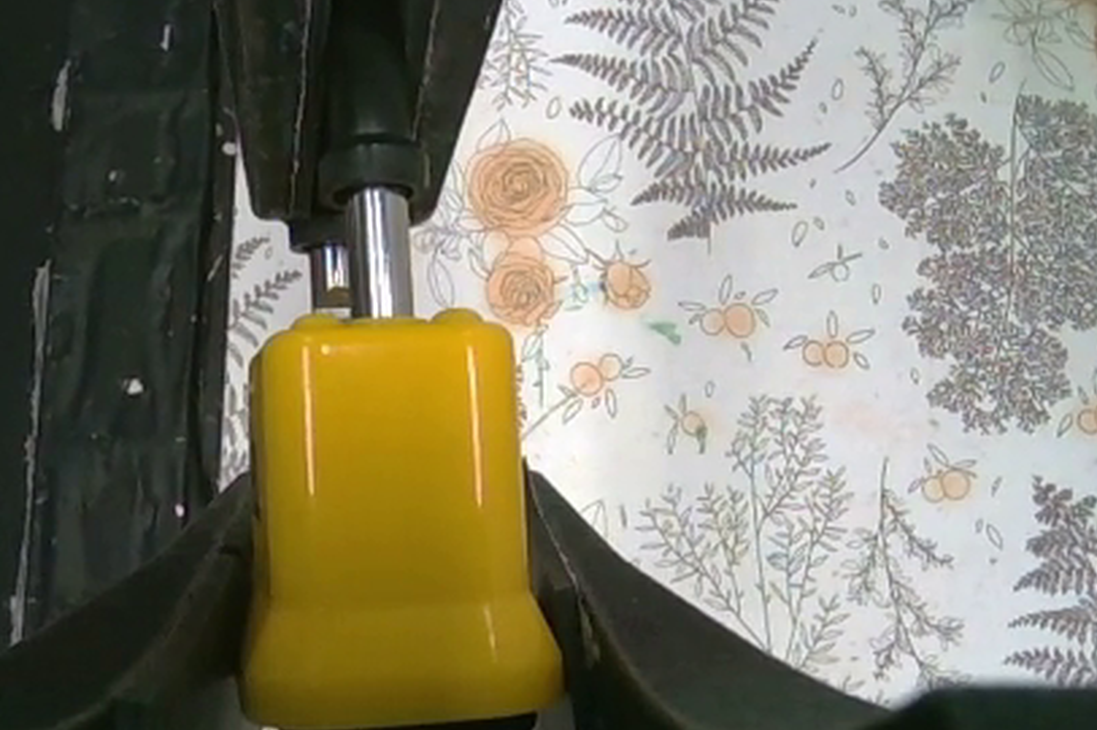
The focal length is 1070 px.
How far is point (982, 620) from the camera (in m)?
0.37
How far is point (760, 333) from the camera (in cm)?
39.4
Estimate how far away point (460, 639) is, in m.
0.09
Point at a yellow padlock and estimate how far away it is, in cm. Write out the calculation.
Position in the image: (398, 617)
Endpoints: (388, 320), (404, 725)
Apparent size = sqrt((404 - 388)^2 + (725 - 320)^2) = 405 px
Actual size ≈ 3.5 cm
Depth = focal length * actual size / apparent size = 1070 * 3.5 / 405 = 9.2 cm
